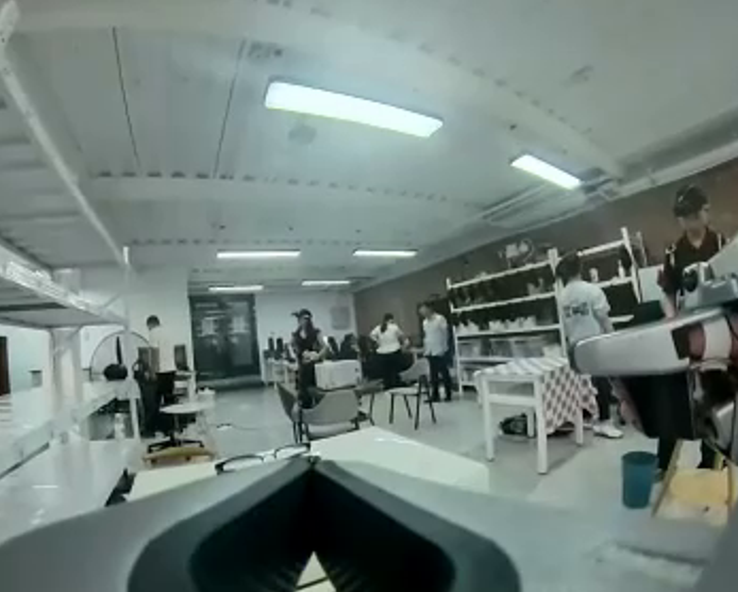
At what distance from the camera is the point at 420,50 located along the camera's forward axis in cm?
177.6

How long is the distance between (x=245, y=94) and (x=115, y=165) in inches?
57.62

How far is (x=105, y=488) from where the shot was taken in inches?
37.29

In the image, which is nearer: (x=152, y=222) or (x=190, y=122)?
(x=190, y=122)

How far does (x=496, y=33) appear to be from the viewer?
1667 mm

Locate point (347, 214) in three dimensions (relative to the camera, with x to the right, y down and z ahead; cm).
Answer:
(-27.3, -112.8, 431.9)

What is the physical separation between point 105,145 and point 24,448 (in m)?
2.585

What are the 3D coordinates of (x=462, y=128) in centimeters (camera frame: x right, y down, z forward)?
(88.0, -148.9, 271.8)

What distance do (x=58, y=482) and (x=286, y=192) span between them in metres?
3.215

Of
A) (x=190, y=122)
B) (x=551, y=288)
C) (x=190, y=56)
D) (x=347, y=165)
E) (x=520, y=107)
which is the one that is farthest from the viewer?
(x=551, y=288)

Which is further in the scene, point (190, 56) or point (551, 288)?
point (551, 288)

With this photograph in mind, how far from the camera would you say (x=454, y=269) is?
5.363 m

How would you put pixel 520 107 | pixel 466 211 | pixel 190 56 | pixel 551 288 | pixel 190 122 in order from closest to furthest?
pixel 190 56, pixel 190 122, pixel 520 107, pixel 551 288, pixel 466 211

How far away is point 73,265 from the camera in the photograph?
1609mm

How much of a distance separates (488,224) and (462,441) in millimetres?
3446

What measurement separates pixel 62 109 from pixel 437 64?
8.462 feet

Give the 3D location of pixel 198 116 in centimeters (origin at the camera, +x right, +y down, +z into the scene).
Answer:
(-121.4, -136.5, 196.8)

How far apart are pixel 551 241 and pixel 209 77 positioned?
456.3 cm

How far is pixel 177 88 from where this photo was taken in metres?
1.641

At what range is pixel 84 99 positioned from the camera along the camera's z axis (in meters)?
1.395

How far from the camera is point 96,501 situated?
834mm

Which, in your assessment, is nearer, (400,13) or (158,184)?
(400,13)

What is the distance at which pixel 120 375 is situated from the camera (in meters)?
2.079
